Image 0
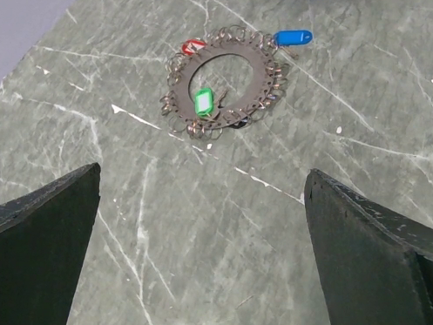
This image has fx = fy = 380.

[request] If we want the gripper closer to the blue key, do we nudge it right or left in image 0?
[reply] Right
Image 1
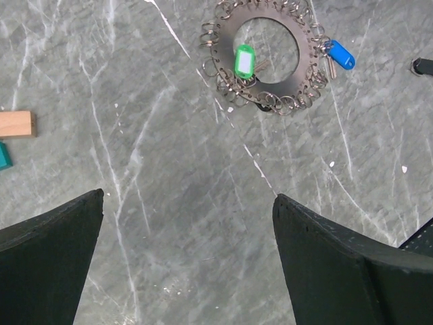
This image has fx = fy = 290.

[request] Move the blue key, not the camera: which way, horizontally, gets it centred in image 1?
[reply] Left
